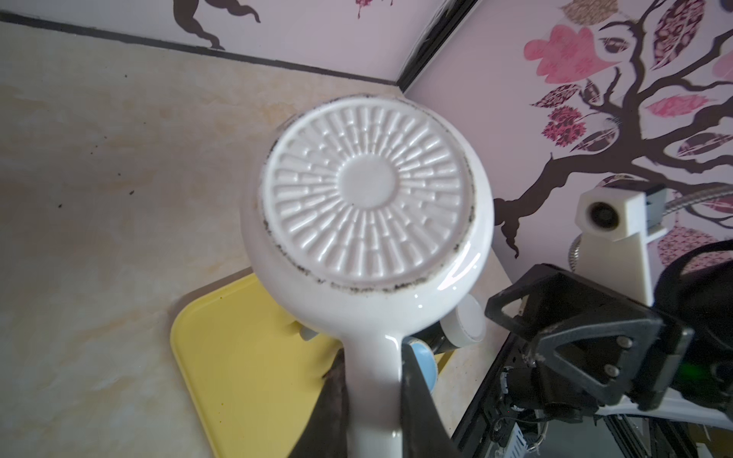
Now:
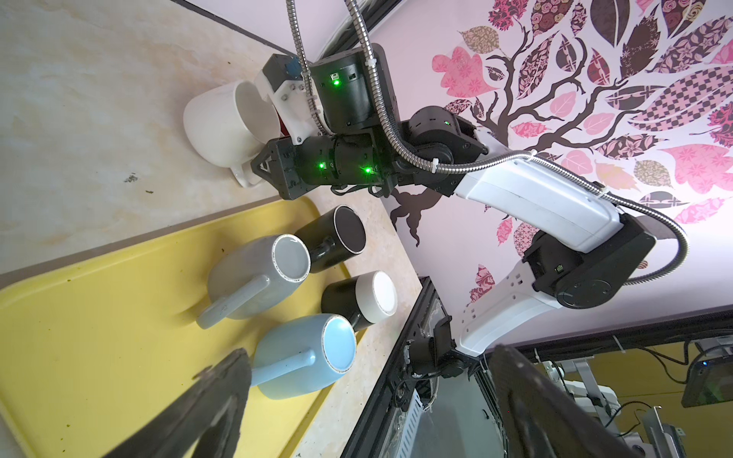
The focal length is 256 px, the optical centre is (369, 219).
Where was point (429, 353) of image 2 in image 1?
[532, 385]
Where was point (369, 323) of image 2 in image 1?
[454, 347]
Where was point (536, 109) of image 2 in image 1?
[687, 77]
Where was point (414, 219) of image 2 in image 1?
[510, 228]
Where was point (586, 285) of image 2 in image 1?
moved
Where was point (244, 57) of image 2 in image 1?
[332, 96]
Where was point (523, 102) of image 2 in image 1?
[664, 71]
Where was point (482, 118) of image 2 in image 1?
[598, 102]
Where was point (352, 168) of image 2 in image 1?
moved
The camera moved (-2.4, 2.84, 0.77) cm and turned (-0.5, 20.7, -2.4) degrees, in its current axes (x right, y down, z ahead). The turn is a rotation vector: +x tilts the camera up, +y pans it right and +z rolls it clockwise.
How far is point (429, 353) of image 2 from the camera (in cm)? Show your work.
In image 1: (532, 385)
Lens distortion: small, but non-square pixels can throw off triangulation
Estimated depth: about 52.6 cm
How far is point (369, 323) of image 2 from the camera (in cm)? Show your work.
In image 1: (454, 347)
Lens distortion: small, but non-square pixels can throw off triangulation
Estimated depth: about 40.5 cm
